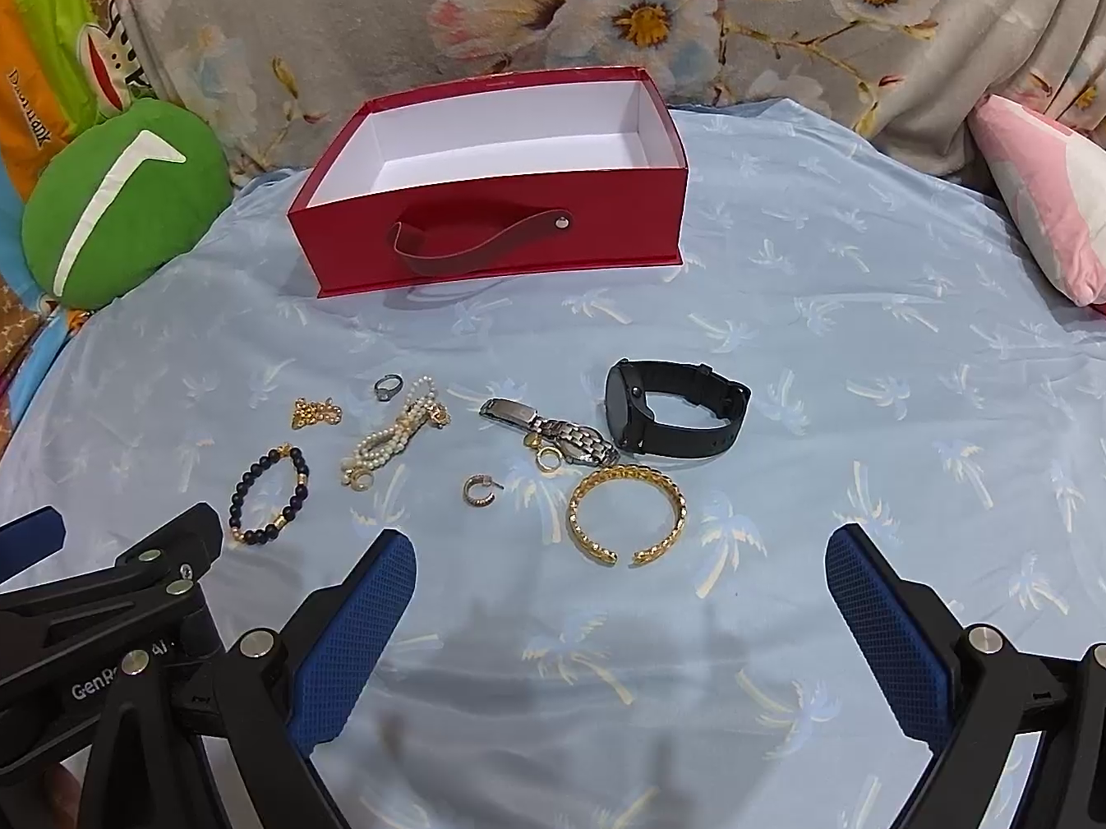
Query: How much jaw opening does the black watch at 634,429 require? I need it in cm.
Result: About 8.2 cm.
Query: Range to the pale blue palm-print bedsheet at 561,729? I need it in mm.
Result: The depth is 179 mm.
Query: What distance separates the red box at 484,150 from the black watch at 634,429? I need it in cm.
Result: Roughly 44.0 cm.
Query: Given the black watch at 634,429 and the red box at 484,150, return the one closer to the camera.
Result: That would be the black watch.
